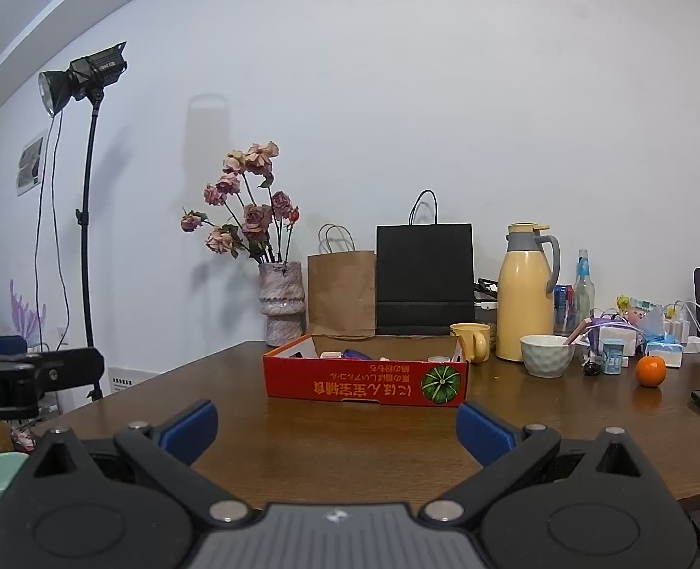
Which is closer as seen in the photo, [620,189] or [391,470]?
[391,470]

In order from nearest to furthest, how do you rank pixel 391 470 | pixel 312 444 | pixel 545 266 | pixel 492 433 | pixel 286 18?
pixel 492 433 < pixel 391 470 < pixel 312 444 < pixel 545 266 < pixel 286 18

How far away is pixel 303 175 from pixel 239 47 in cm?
63.7

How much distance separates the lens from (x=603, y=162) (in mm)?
885

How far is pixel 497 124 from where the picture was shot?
0.961 m

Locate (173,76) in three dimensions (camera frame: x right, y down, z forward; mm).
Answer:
(-718, -888, 1221)

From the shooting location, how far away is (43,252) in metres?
1.447

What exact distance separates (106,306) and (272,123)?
1.020 meters

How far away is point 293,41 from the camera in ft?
3.604

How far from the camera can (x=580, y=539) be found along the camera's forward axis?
0.039 meters

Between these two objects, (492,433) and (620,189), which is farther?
(620,189)

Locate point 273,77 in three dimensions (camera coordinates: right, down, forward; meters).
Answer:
(-0.257, -0.728, 1.118)

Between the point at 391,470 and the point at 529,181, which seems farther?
the point at 529,181

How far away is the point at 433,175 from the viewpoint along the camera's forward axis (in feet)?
3.324

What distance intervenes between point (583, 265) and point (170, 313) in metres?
1.376

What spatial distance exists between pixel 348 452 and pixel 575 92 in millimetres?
1201

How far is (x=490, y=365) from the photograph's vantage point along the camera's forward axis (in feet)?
2.402

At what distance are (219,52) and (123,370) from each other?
136.0 cm

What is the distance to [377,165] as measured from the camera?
1.050m

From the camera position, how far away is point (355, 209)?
3.509 feet

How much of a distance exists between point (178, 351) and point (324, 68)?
1.123 m

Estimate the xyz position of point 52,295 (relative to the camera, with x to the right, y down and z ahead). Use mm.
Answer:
(-1522, 15, 1432)

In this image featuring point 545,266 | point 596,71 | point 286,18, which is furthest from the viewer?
point 286,18
